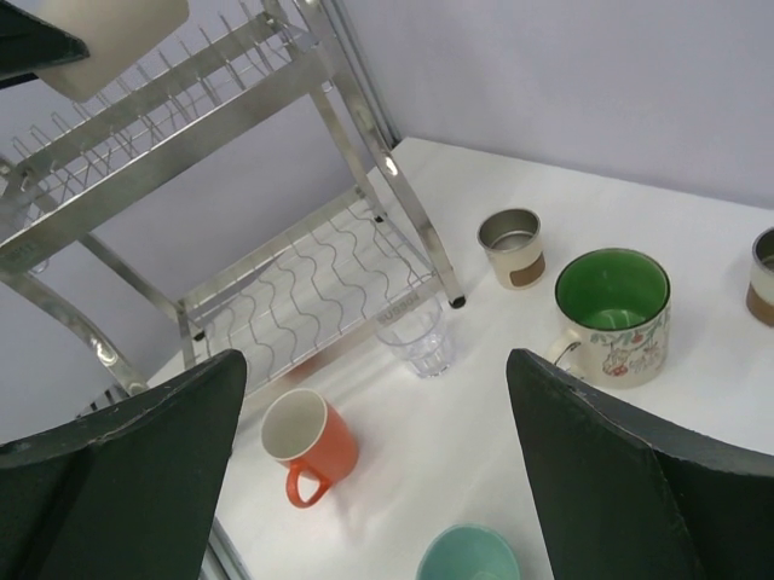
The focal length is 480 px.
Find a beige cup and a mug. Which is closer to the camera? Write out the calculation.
Beige cup: at (509, 235), depth ≈ 61.8 cm
Mug: at (613, 290), depth ≈ 50.8 cm
Depths: 50.8 < 61.8
Answer: mug
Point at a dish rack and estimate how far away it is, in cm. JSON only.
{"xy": [331, 274], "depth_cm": 72.2}
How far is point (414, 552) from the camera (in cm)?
47.1
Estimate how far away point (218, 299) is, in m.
0.807
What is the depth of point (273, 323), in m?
0.702
